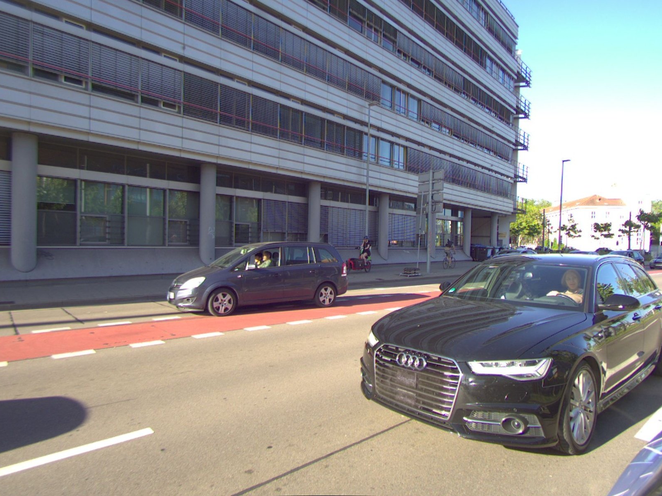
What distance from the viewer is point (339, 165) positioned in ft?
68.5

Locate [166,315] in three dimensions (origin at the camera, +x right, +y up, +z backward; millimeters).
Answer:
(-3467, -1379, -8656)

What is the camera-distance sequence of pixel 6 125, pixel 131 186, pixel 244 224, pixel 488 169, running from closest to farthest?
pixel 6 125, pixel 131 186, pixel 244 224, pixel 488 169

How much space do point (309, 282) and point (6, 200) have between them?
957 cm

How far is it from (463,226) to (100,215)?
27987mm

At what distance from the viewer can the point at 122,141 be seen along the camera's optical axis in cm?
1341

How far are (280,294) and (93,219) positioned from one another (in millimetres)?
8551

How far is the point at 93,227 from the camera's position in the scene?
1409 centimetres

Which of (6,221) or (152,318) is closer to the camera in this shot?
(152,318)

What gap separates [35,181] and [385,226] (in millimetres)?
17608

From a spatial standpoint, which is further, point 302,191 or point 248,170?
point 302,191

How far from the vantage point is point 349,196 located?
77.8 ft

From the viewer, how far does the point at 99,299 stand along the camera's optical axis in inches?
416

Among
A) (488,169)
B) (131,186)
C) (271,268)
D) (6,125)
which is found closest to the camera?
(271,268)

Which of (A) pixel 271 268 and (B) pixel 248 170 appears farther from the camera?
(B) pixel 248 170

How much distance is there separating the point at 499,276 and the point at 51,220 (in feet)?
44.5

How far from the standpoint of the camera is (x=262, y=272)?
371 inches

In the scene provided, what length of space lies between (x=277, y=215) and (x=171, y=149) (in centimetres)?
616

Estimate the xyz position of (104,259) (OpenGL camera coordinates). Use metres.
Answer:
(-7.58, -0.38, -13.67)

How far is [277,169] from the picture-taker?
18.1 meters

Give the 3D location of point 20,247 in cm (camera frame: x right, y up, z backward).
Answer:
(-901, 2, -1183)

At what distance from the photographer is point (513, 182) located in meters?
43.8

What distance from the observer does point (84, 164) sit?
13676mm
